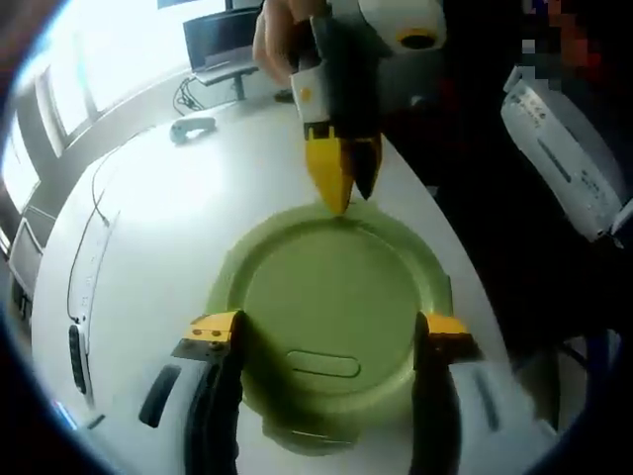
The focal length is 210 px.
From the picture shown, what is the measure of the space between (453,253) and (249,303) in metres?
0.235

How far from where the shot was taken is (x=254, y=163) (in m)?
0.331

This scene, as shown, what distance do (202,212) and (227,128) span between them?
283mm

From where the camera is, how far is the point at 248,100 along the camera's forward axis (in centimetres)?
55.9

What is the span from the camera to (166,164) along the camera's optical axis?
1.164 feet

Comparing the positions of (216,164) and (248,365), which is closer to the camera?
(248,365)

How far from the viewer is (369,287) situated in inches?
5.26

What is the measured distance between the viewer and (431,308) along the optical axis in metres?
0.119

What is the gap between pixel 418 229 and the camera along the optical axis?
24.8cm

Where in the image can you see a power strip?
(76, 346)

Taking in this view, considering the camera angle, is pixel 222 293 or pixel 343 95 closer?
pixel 343 95

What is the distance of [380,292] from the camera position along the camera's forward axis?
0.132 m

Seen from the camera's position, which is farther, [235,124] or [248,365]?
[235,124]

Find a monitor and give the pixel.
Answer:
(213, 45)

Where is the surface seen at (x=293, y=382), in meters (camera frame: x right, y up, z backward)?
(-0.017, -0.089, -0.097)

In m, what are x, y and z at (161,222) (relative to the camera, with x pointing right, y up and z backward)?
(-0.250, 0.010, -0.257)

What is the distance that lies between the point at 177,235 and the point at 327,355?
10.02 inches

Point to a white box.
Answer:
(564, 148)

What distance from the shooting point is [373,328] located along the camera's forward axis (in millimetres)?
118

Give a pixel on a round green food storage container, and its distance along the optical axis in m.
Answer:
[331, 287], 0.135 m

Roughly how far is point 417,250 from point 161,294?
10.90 inches
